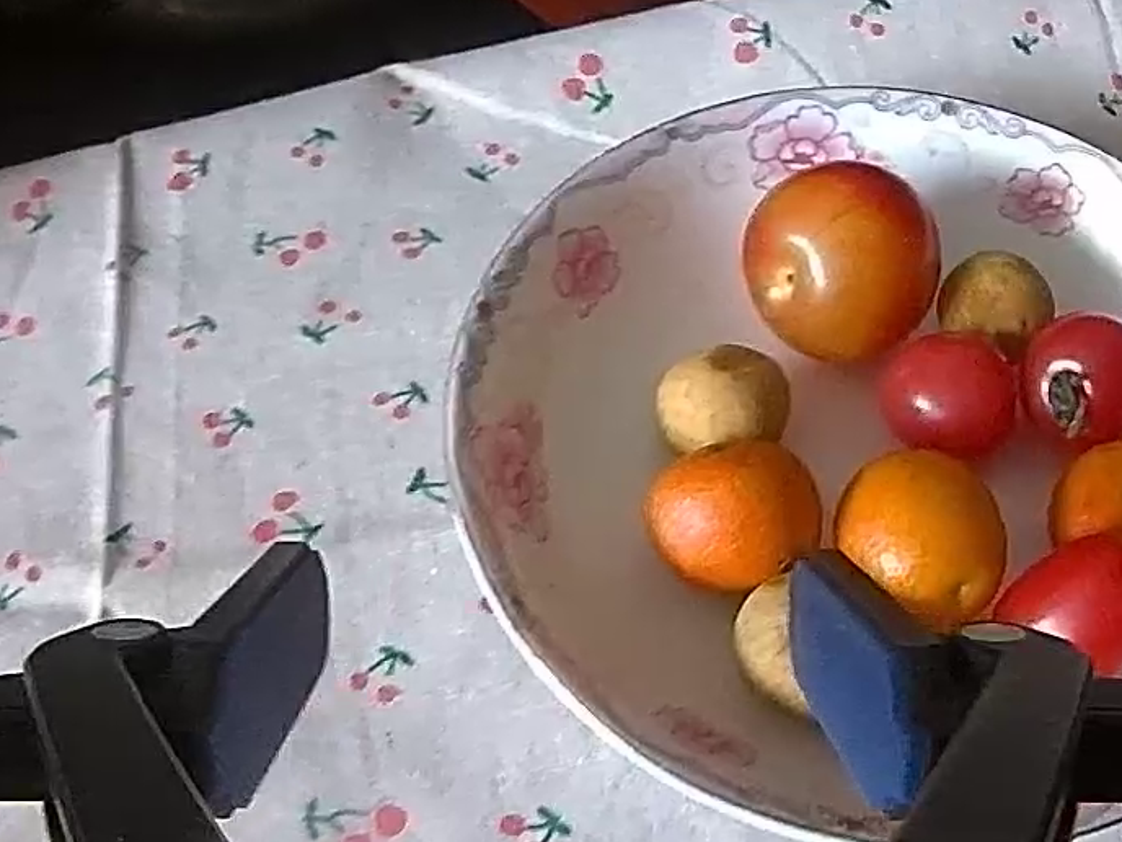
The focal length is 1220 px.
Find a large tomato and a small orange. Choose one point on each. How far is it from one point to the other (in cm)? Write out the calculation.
Large tomato: at (835, 240), depth ≈ 24.7 cm
Small orange: at (736, 513), depth ≈ 21.6 cm
Offset in the image plane ≈ 5.6 cm
Depth offset = 24.7 − 21.6 = 3.1 cm
Distance = √(offset in the image plane² + depth offset²) = √(5.6² + 3.1²) = 6.4 cm
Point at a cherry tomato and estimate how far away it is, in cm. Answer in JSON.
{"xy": [945, 387], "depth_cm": 23.9}
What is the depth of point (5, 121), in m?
0.37
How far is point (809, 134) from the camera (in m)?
0.29
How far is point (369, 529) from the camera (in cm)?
25.2
